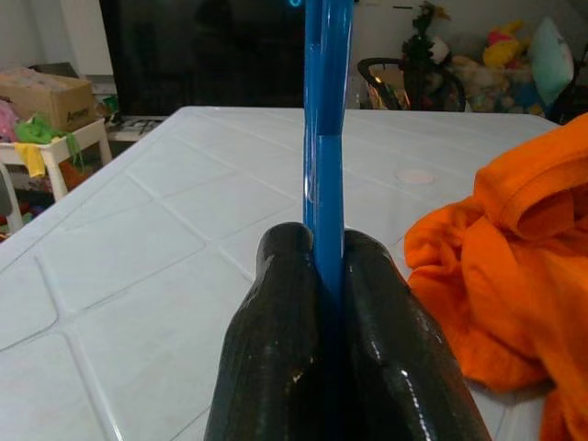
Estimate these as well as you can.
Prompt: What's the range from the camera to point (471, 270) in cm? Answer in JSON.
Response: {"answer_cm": 22.1}

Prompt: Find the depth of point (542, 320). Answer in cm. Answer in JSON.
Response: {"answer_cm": 18.4}

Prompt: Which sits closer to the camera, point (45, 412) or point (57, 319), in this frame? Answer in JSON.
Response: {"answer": "point (45, 412)"}

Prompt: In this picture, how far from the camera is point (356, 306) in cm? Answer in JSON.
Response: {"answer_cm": 6.6}

